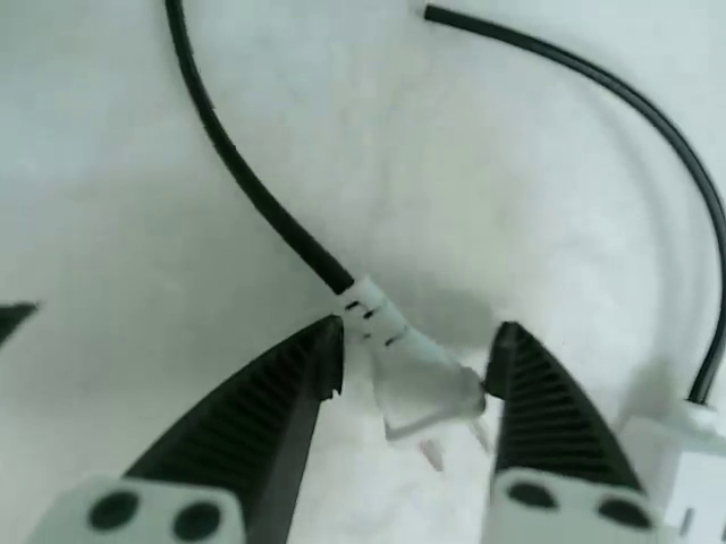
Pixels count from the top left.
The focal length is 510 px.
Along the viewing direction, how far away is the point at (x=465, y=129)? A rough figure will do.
Around 14 cm
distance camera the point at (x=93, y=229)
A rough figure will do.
Around 13 cm
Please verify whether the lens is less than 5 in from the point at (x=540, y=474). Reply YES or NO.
YES
